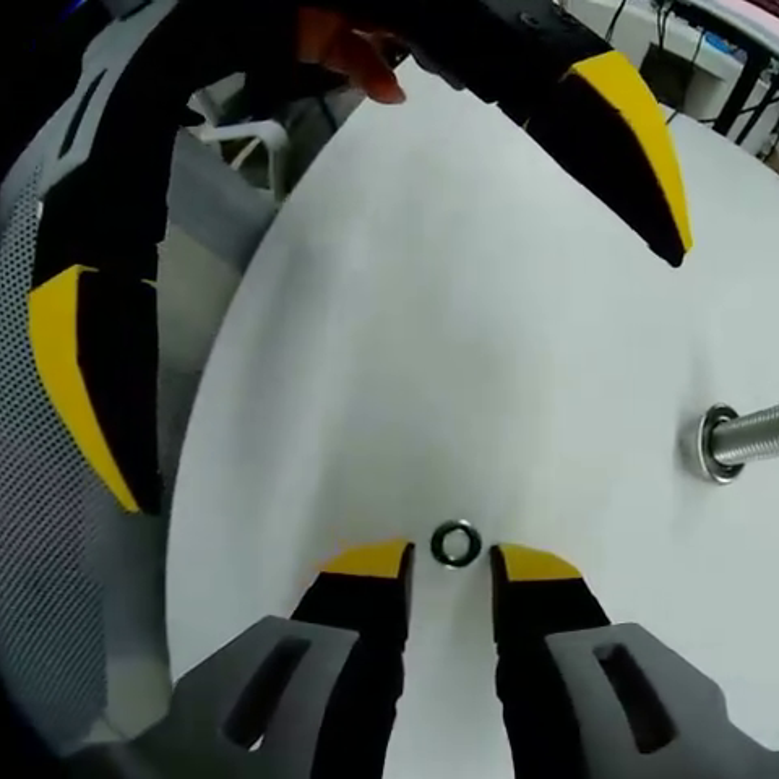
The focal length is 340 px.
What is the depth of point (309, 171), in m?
0.178
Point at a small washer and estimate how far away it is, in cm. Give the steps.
Pixel: (458, 544)
Opposite edges: (430, 543), (481, 543)
Span in the image = 481 - 430 = 51 px
Physical span: about 1.9 cm
Depth = focal length * physical span / span in the image = 340 * 1.9 / 51 = 12.7 cm
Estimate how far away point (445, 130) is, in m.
0.184
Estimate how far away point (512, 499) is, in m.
0.127
